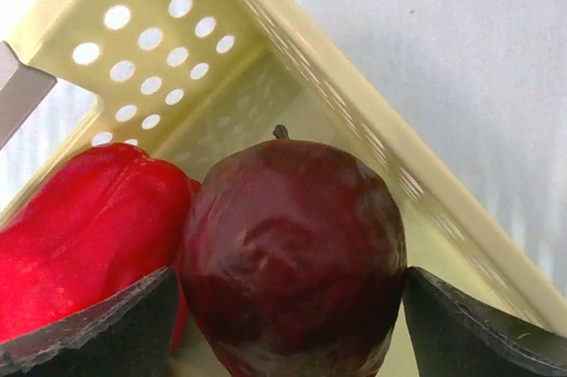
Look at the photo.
After turning this image a quarter turn clockwise, is the red pepper near (65, 246) below or above the dark purple fruit near (294, 236)?
Answer: above
If someone at the camera is told to take the rightmost of the two, which do they pick, the dark purple fruit near (294, 236) or the red pepper near (65, 246)?
Answer: the dark purple fruit
